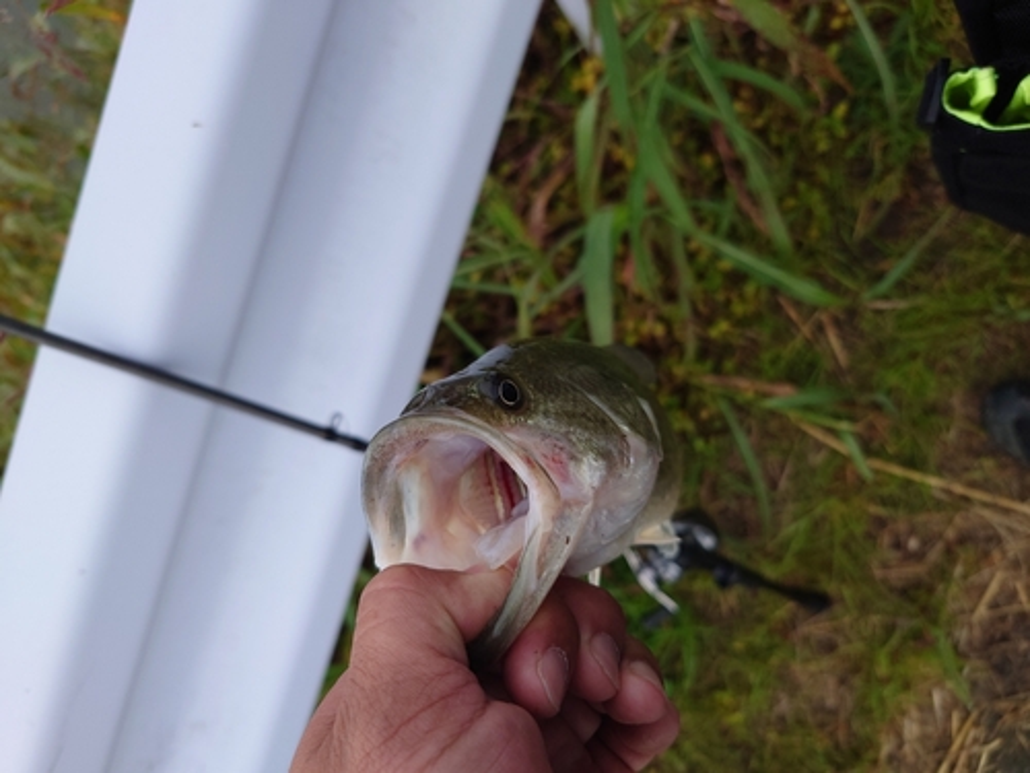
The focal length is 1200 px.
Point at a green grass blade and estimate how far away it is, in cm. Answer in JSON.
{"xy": [740, 139], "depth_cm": 95.2}
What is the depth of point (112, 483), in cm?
65.7
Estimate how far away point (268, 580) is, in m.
0.78
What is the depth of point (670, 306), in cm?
104.2
